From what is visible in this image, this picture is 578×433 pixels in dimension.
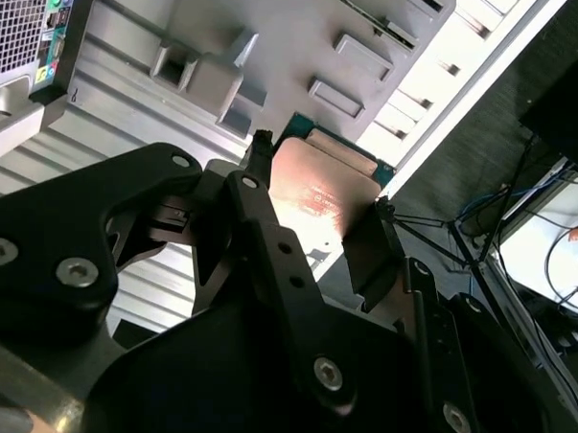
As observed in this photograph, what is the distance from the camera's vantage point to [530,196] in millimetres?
1143

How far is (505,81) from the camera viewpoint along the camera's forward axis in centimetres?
118.3

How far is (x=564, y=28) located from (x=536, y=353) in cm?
93.3

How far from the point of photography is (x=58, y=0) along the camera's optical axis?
0.307m

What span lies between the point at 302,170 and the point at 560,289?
1762 millimetres

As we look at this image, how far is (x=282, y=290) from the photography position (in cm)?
7.4

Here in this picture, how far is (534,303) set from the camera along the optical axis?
1610 mm

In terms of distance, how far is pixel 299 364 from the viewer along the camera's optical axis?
61mm

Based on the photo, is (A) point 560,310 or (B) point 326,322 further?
(A) point 560,310

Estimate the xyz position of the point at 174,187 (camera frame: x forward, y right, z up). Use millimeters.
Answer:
(97, -29, 8)

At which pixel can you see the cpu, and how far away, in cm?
[324, 181], 14.2 cm

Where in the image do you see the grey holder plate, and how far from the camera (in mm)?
[300,34], 349 mm

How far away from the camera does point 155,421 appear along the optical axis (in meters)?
0.051

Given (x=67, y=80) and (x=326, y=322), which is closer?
(x=326, y=322)

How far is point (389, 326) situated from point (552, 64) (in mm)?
1401

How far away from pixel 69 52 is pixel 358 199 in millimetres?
344

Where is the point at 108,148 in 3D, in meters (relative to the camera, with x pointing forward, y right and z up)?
(0.428, -0.204, 0.077)

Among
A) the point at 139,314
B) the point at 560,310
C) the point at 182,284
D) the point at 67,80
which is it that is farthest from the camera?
the point at 560,310

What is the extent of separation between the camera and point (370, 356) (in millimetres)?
78
